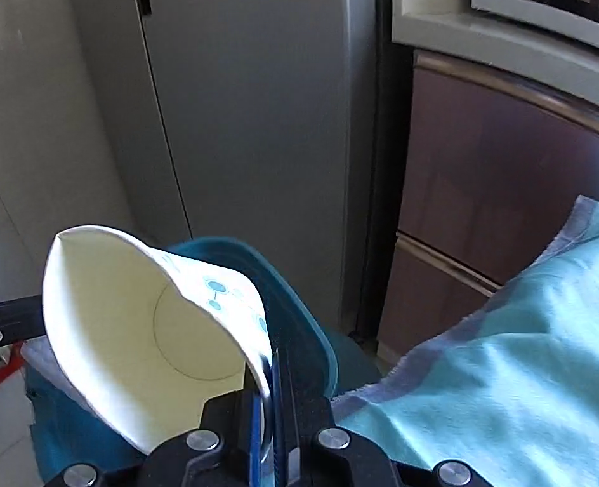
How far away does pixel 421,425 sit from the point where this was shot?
Depth: 148 millimetres.
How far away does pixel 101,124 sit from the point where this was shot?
Depth: 1132 millimetres.
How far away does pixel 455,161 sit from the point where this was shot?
Depth: 553 millimetres.
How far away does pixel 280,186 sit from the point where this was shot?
Depth: 722 millimetres.
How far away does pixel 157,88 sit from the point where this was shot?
Depth: 818 millimetres.
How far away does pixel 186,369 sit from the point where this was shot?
Depth: 142 millimetres.
